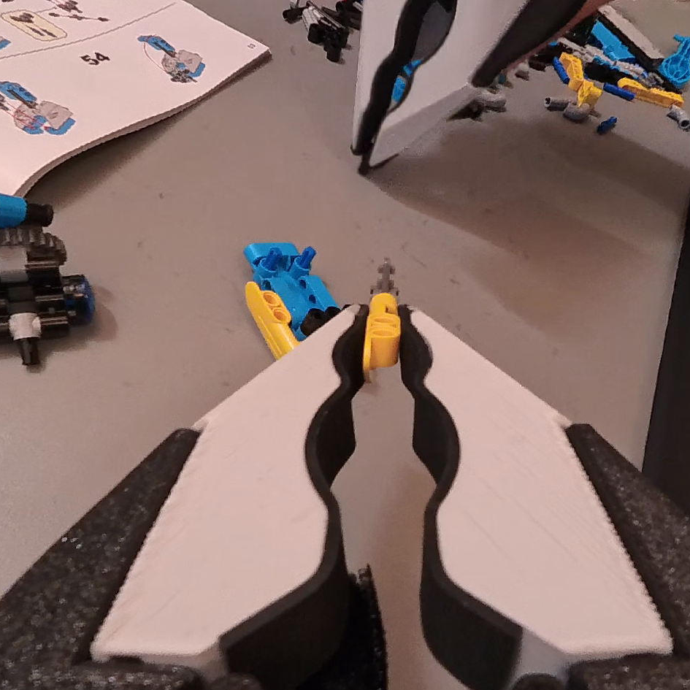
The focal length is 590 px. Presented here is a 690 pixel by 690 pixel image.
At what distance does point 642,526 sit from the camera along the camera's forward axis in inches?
2.90

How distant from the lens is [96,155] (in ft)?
0.844

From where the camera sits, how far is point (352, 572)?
0.182m

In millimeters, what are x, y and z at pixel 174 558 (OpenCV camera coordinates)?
(-21, 27, 74)

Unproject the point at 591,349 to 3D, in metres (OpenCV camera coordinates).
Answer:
(0.116, 0.004, 0.265)

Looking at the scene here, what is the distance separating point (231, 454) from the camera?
9.0 centimetres

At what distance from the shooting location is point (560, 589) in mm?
67

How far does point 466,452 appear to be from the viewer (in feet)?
0.291

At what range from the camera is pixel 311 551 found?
7.4cm

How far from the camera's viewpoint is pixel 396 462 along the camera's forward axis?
207mm

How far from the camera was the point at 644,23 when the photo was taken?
515 mm

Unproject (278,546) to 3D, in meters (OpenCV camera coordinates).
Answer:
(-0.008, 0.026, 0.075)
